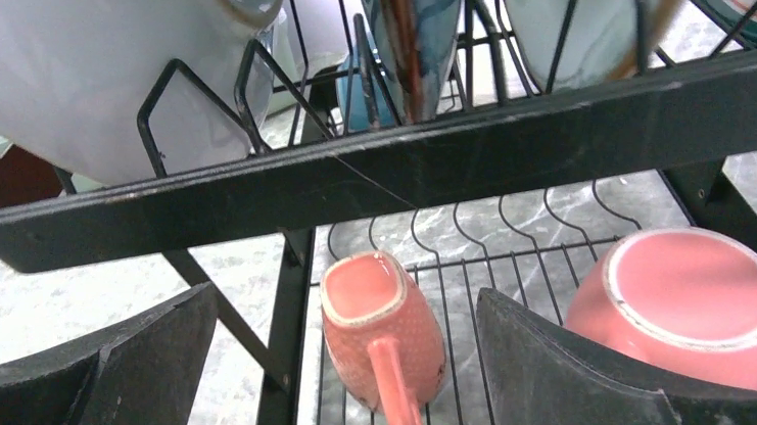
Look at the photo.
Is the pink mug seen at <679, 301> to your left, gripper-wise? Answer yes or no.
no
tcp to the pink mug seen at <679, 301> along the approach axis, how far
0.7 cm
